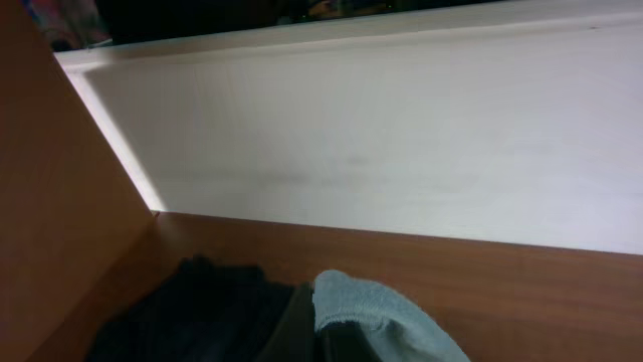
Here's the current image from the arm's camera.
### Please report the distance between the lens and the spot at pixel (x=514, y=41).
approx. 39.3 cm

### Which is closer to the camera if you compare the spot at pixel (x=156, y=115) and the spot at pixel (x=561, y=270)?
the spot at pixel (x=561, y=270)

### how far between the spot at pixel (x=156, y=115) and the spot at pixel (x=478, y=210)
approx. 62.2 cm

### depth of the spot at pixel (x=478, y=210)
approx. 56.0 cm

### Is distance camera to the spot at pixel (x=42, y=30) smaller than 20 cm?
no

